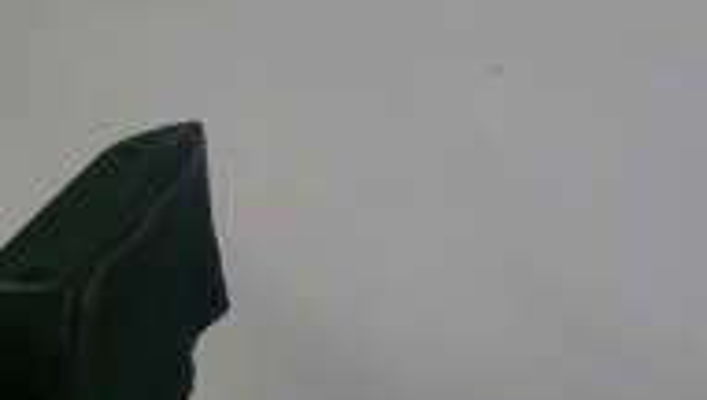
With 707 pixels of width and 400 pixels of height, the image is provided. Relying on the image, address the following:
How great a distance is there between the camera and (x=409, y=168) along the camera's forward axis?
0.711 feet

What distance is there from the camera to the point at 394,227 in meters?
0.203

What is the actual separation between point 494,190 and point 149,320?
14.4 centimetres

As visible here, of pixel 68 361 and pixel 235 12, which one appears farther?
pixel 235 12

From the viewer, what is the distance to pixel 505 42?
0.832 feet

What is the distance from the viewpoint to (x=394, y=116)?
230mm

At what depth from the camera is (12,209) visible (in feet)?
0.670

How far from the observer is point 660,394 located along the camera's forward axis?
0.174m

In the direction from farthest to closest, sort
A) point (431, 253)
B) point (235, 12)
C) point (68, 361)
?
point (235, 12)
point (431, 253)
point (68, 361)

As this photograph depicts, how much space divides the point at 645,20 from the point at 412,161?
10.9 centimetres

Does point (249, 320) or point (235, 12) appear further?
point (235, 12)

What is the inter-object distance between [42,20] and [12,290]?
0.209m

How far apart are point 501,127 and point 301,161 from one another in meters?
0.058

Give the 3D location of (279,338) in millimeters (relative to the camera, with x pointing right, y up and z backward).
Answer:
(-15, -30, -182)

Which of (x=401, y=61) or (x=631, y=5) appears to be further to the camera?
(x=631, y=5)

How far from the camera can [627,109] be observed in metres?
0.234

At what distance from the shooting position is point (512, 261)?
0.197 m

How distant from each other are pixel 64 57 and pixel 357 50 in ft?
0.283

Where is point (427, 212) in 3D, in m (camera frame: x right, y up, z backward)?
(0.019, -0.003, -0.206)

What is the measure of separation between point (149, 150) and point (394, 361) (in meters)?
0.101

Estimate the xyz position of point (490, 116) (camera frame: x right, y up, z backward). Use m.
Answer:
(0.040, 0.024, -0.231)

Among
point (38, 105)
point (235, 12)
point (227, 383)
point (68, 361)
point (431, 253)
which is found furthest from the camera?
point (235, 12)

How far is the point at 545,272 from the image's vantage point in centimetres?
19.5
